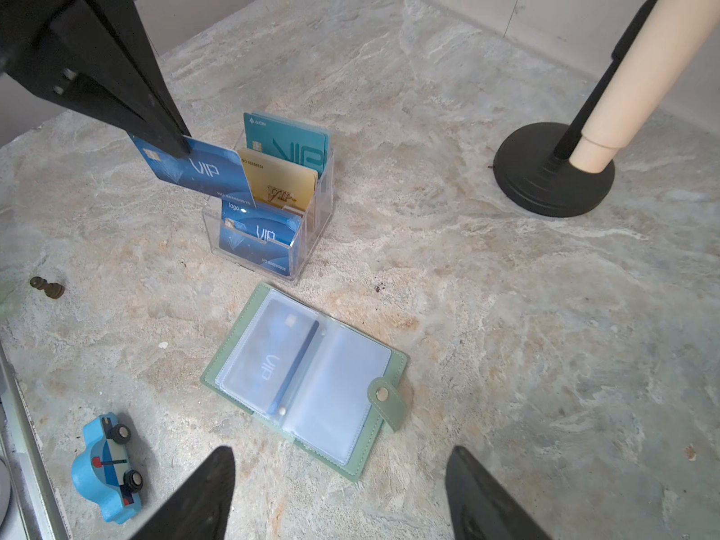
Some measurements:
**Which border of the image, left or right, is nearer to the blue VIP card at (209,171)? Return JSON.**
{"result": "left"}

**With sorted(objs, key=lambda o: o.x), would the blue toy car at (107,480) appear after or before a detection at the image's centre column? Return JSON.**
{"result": "before"}

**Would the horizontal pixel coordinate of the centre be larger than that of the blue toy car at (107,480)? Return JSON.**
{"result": "yes"}

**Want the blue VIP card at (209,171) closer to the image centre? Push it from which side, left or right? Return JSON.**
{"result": "left"}

